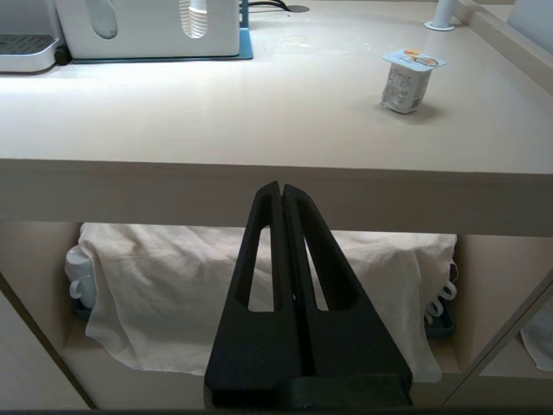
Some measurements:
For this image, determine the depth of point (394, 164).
~42.4 centimetres
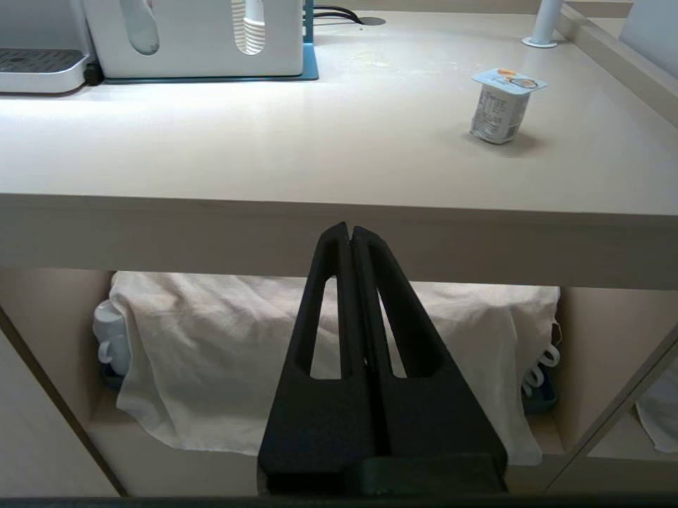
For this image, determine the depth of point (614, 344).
~66.6 centimetres
